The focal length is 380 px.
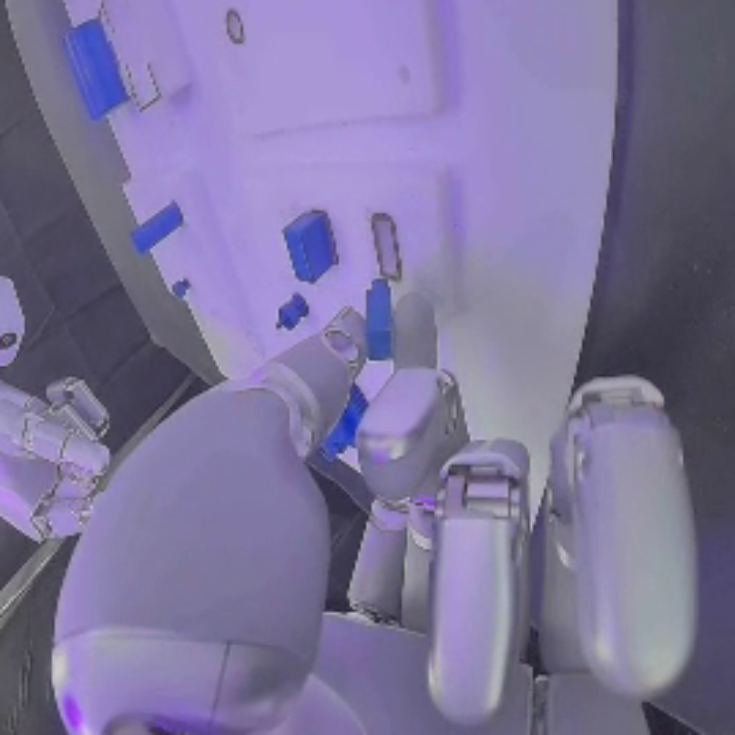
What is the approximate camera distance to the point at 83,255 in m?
0.915

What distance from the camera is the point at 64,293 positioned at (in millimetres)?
887

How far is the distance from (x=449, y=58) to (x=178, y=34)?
156 mm

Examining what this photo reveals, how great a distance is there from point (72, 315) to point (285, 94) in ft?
3.924

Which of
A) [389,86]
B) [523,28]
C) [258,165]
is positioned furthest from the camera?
[258,165]

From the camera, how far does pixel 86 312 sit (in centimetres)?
97.7

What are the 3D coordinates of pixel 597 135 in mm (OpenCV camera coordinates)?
(62, -51, 83)

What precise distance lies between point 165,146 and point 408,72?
0.697 ft

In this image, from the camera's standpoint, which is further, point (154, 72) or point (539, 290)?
point (154, 72)

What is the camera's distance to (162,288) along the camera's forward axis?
0.442 metres

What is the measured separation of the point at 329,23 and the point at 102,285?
1.244 meters

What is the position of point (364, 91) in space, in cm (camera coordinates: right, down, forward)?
(0.0, -7.4, 11.3)

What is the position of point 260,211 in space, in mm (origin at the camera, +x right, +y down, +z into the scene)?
(-58, -70, 194)

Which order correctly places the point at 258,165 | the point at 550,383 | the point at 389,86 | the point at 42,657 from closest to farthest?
the point at 389,86 → the point at 550,383 → the point at 258,165 → the point at 42,657

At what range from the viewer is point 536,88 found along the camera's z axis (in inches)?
3.42

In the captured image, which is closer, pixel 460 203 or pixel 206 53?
pixel 460 203

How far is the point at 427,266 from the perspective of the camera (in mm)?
137

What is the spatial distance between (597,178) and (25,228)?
1212 mm

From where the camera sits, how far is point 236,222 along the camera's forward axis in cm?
22.4

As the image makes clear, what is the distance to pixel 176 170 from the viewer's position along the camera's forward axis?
0.222m

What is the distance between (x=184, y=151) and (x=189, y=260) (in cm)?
8.0

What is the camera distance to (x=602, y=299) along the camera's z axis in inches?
4.39

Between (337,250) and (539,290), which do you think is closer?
(539,290)
